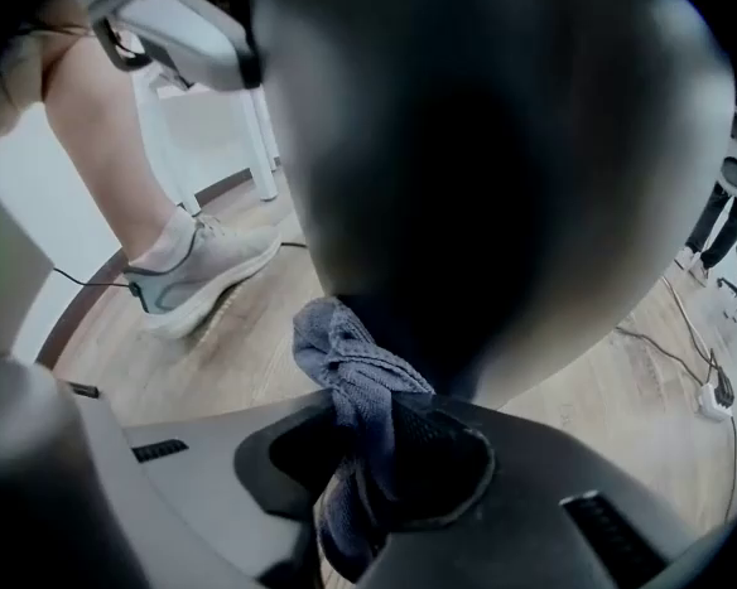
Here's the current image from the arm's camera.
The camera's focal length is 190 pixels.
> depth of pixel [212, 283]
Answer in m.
0.238 metres
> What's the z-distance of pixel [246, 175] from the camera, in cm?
105.4 centimetres
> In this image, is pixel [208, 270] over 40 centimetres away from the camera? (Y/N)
N
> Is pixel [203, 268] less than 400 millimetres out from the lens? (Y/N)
Y
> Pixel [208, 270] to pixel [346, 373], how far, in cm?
26.5 centimetres
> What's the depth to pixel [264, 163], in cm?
57.2 centimetres
